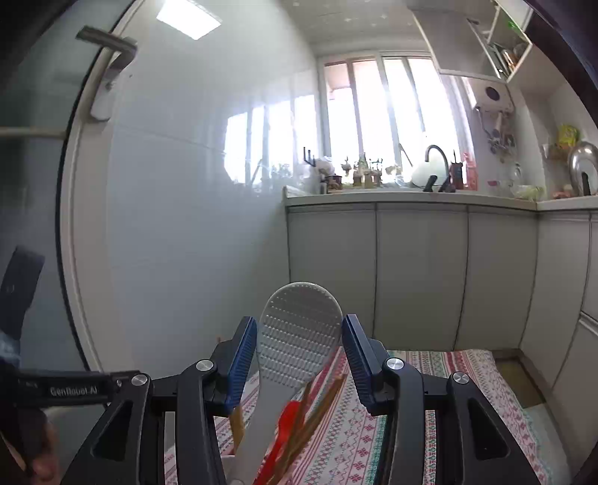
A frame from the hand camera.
Can you tell if pixel (x=290, y=282) is closer to the camera than pixel (x=125, y=185)? Answer: no
Where along the depth axis is pixel (x=217, y=373), counting from the camera? Answer: roughly 7.2 centimeters
Measure pixel (x=147, y=147) to pixel (x=288, y=185), straight line. Answer: roughly 74.5 centimeters
Estimate depth: pixel (x=288, y=185). Answer: roughly 106.7 centimeters
Now find how far pixel (x=290, y=282) is from pixel (x=125, y=185). Answer: roughly 85.9 centimeters
Work out how far pixel (x=129, y=279) is from pixel (x=217, y=373). Answer: roughly 45.4 centimeters
